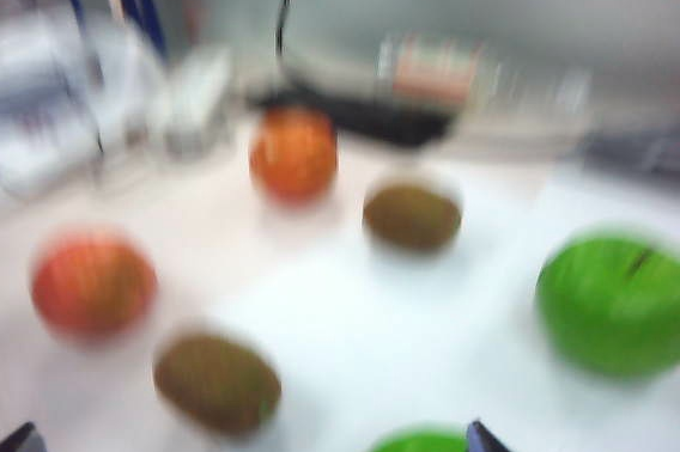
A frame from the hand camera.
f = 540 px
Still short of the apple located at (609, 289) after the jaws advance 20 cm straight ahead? No.
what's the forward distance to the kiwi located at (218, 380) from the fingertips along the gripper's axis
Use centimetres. Counting only the direction the gripper points, the kiwi located at (218, 380) is ahead of the jaw tips by 12.4 cm.
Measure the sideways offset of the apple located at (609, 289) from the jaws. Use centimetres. Centering the tool tip on the apple located at (609, 289) calls for a sideways translation of 15.6 cm to the right.
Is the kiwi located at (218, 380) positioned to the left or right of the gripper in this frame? Relative to the gripper, the kiwi located at (218, 380) is on the left.
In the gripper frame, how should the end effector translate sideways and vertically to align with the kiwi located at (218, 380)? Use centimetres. The alignment correction needed for the kiwi located at (218, 380) in the end effector's frame is 3.6 cm to the left and 12.8 cm down.
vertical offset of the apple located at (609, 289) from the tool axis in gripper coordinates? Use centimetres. The TCP, moving up or down in the gripper's frame to center on the apple located at (609, 289), needs to go 8.9 cm down.
